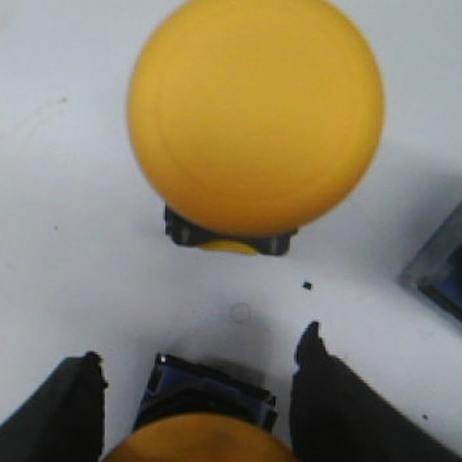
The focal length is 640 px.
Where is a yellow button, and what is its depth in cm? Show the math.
Position in the image: (256, 104)
Endpoints: (129, 108), (382, 108)
Size in pixels = 382 − 129 = 253 px
Actual size ≈ 3.8 cm
Depth = focal length × actual size ÷ size in pixels = 640 × 3.8 ÷ 253 = 9.6 cm
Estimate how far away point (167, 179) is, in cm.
9.6
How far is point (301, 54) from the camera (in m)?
0.095
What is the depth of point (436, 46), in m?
0.171
